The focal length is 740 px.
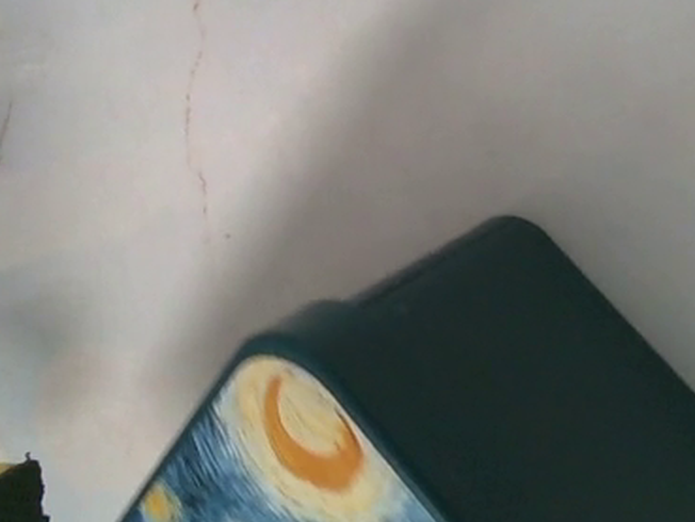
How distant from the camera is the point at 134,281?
0.893 ft

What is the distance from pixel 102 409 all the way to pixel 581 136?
24.5cm

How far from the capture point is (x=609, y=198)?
149 mm

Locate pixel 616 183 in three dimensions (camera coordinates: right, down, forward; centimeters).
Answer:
(5.5, -1.6, 14.7)

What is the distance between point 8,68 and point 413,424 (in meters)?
0.24

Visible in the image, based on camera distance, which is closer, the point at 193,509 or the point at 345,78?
the point at 193,509

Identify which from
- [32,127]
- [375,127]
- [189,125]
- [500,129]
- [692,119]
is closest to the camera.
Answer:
[692,119]

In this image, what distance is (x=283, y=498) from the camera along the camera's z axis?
0.408ft

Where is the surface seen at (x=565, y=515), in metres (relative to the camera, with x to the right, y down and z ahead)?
(0.034, 0.039, 0.112)

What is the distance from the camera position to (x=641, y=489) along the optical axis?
12.5cm

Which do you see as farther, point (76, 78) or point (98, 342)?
point (98, 342)

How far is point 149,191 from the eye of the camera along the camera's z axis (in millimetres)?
249

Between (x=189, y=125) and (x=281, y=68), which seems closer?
(x=281, y=68)

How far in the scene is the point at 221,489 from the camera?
13.5 centimetres

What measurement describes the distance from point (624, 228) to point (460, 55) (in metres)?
0.05

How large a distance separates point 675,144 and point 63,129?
0.21 meters

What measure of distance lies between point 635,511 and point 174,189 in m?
0.17

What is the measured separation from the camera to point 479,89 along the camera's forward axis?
16.0cm

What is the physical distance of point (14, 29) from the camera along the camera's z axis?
0.885 ft

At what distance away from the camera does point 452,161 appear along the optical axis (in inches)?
6.69

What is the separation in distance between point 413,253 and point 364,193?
20 mm

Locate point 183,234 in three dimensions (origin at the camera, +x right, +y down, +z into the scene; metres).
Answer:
(-0.053, -0.009, 0.245)

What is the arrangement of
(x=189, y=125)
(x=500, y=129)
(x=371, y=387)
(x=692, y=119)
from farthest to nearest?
1. (x=189, y=125)
2. (x=500, y=129)
3. (x=692, y=119)
4. (x=371, y=387)
